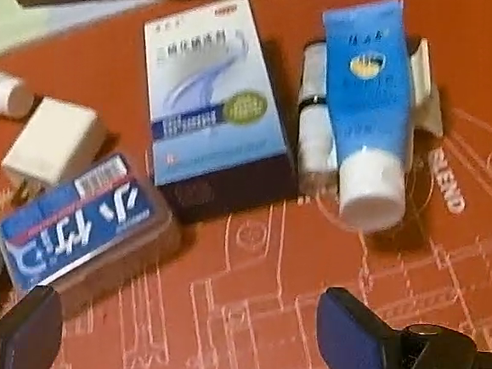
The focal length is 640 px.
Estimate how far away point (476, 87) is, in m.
0.328
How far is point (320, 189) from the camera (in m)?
0.318
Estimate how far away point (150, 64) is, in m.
0.353
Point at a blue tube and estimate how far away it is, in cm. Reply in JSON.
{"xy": [368, 48], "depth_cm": 32.1}
